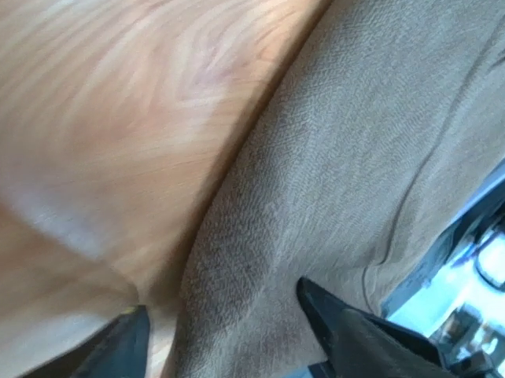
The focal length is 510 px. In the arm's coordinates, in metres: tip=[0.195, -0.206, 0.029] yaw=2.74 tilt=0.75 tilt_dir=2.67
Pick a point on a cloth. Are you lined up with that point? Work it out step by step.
Cloth: pixel (447, 47)
Spot straight below the gripper: (217, 295)
Offset right in the picture ≈ 0.109 m
Offset up in the picture ≈ 0.035 m
Picture right, in the arm's axes = (cos(yaw), sin(yaw)) = (cos(2.74), sin(2.74)) = (-0.920, 0.391)
Picture up, in the arm's axes = (-sin(yaw), cos(yaw)) = (-0.391, -0.920)
Move = offset right × picture right + offset up × picture up = 0.109 × (-0.920, 0.391) + 0.035 × (-0.391, -0.920) = (-0.114, 0.010) m
Goal = tip + move = (0.195, -0.206) + (-0.114, 0.010) = (0.081, -0.196) m
Length of the move = √((-0.114)² + 0.010²) = 0.114 m
Lined up (within 0.02 m)? 0.114 ≥ 0.02, so no
